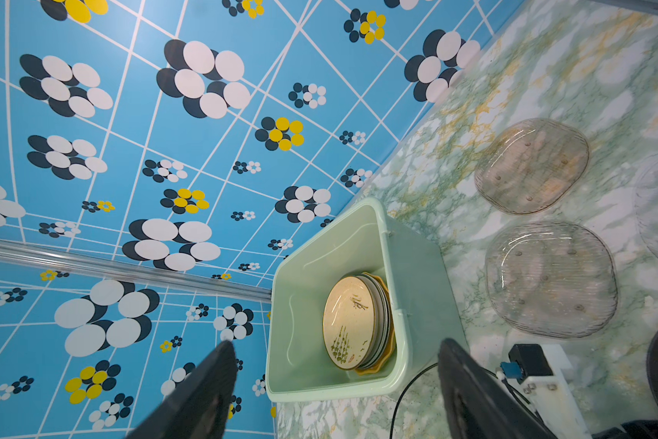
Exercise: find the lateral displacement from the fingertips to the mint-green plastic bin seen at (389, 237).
right by 87 mm
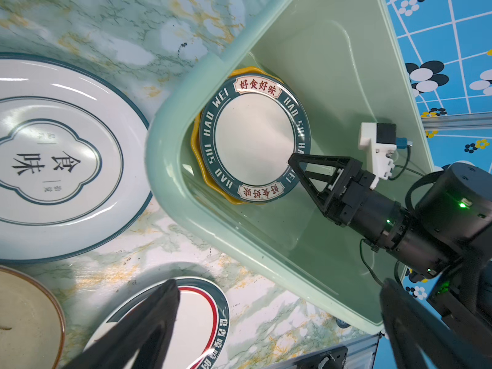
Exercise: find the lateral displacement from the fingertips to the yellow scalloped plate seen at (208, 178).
left by 96 mm
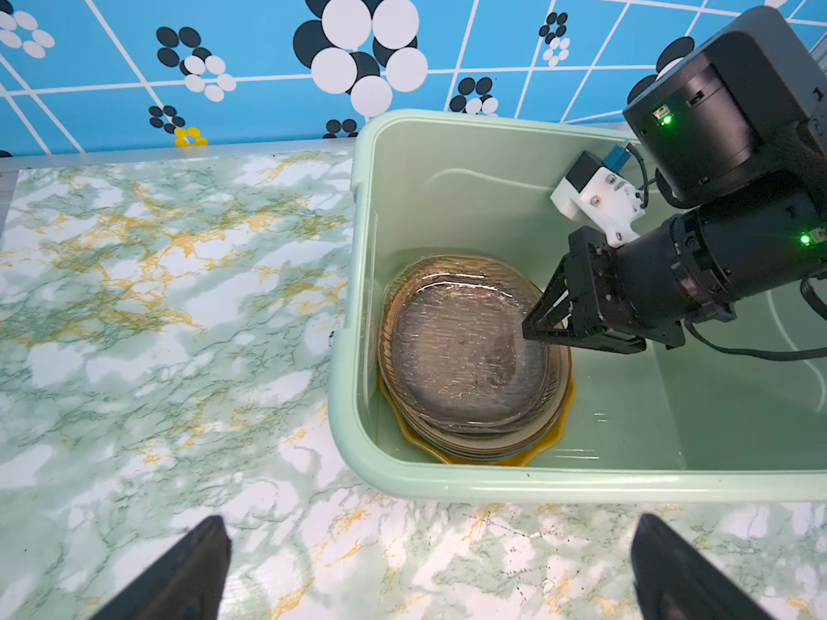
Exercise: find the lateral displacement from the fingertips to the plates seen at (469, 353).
right by 46 mm
